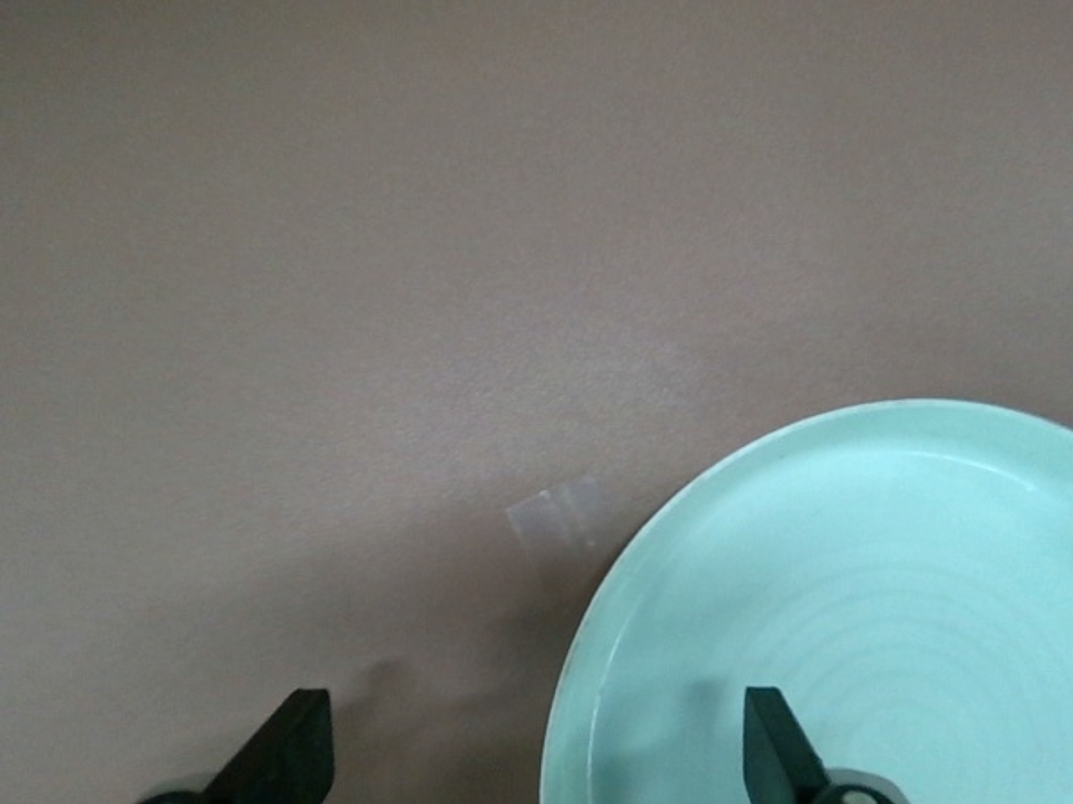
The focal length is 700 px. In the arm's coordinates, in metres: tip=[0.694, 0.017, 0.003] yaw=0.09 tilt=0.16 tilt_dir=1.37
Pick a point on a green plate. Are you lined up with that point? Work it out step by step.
Green plate: pixel (924, 566)
Where the gripper would land: (539, 698)
Error right in the picture: about 0.095 m
Error up in the picture: about 0.030 m
Picture right, in the arm's axes = (cos(yaw), sin(yaw)) = (cos(0.09), sin(0.09)) = (0.996, 0.090)
Picture up, in the arm's axes = (-sin(yaw), cos(yaw)) = (-0.090, 0.996)
Move = error right * picture right + error up * picture up = 0.095 * (0.996, 0.090) + 0.030 * (-0.090, 0.996) = (0.092, 0.038) m
New position = tip + move = (0.694, 0.017) + (0.092, 0.038) = (0.786, 0.055) m
Length of the move = sqrt(0.092^2 + 0.038^2) = 0.100 m
Lined up (within 0.02 m)? 0.100 >= 0.02, so no
